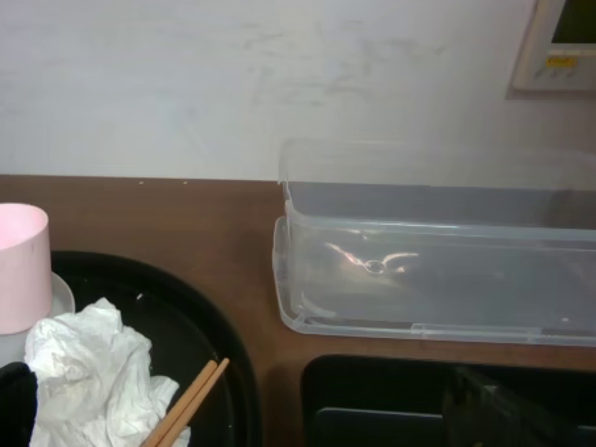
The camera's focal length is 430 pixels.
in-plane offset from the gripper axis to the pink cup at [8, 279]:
Left 16.3 centimeters / down 8.5 centimeters
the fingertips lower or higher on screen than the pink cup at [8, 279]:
Lower
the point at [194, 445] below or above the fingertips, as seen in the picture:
Below
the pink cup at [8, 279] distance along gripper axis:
18.6 centimeters
